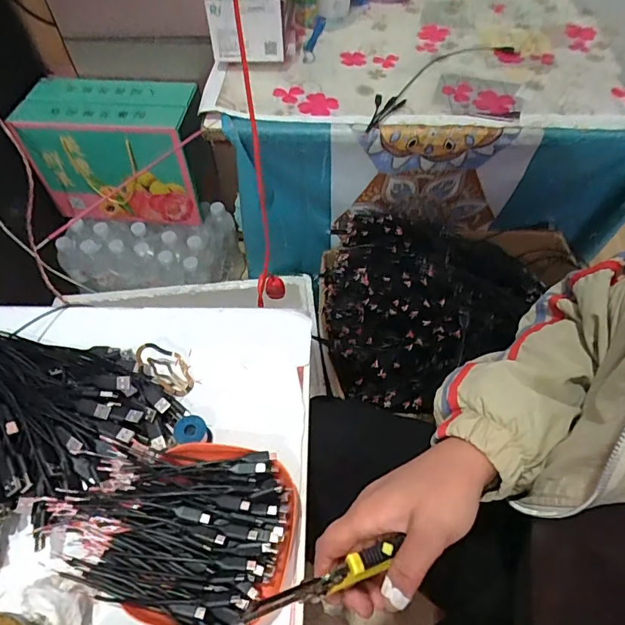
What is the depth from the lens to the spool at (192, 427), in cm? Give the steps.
Edges: (172, 435), (212, 435)
Real span parallel to the image plane ≈ 3.8 cm
Span in pixels = 212 - 172 = 40 px
Focal length ≈ 460 px
Depth = focal length · real span / span in pixels = 460 · 3.8 / 40 = 43.7 cm
